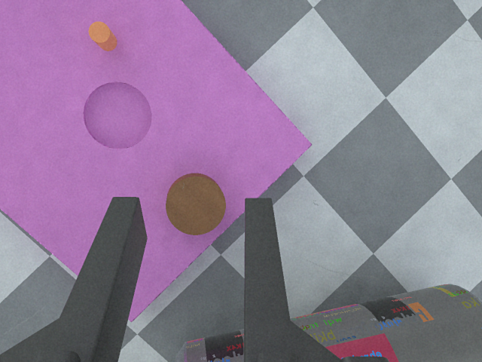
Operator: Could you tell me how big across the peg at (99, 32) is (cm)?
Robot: 0.7
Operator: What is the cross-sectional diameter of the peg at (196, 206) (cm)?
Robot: 2.3
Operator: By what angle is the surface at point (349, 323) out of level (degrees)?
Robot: 83
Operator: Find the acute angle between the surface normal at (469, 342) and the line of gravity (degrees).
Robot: 50
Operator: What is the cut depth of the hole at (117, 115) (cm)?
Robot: 0.4
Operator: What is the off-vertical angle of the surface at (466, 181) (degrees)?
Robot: 90
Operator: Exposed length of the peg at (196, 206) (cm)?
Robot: 1.1
